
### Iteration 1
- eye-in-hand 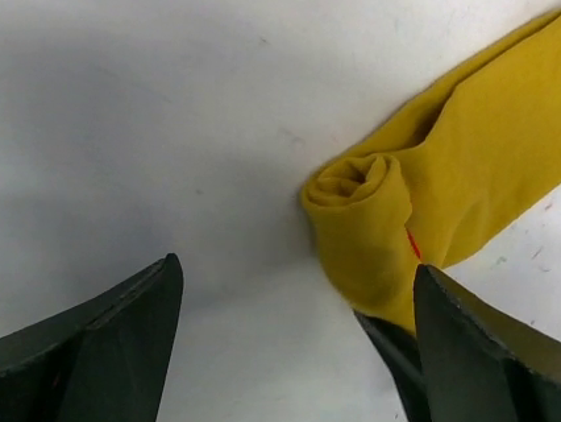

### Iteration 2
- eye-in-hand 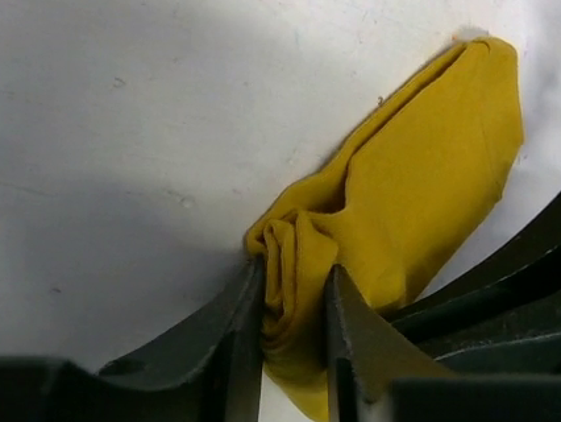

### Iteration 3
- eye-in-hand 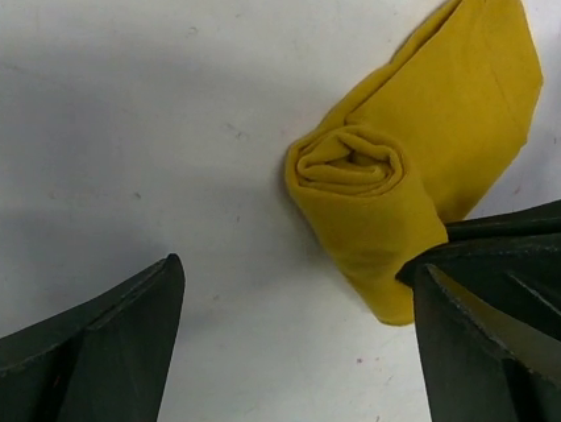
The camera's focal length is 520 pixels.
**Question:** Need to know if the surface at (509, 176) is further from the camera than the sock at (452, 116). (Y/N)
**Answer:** Y

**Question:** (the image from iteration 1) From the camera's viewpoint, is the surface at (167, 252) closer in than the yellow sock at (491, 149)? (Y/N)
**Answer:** Y

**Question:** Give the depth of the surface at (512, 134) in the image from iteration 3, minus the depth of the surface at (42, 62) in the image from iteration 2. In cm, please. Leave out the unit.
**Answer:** 11.9

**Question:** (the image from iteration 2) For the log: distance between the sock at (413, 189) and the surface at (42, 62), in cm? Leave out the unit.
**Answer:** 12.7

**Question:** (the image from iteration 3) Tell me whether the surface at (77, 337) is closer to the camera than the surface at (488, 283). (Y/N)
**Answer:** Y

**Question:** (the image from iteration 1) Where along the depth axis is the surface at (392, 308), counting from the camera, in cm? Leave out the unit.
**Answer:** 17.5

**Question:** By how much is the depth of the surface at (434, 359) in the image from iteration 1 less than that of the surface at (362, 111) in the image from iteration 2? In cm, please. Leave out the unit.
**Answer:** 4.3

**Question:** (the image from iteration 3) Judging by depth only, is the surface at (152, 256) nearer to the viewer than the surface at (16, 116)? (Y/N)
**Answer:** N

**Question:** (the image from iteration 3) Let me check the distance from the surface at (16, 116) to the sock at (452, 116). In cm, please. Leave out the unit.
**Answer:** 15.2

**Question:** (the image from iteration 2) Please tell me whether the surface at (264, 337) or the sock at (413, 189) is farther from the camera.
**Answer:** sock at (413, 189)

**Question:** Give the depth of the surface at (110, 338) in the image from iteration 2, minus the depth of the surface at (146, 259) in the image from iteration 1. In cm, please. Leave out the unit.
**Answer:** -2.8

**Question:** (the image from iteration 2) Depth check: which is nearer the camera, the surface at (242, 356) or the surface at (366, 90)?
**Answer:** surface at (242, 356)

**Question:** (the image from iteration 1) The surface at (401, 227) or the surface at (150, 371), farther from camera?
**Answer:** surface at (401, 227)

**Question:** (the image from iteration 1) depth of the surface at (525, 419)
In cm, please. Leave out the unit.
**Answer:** 6.7

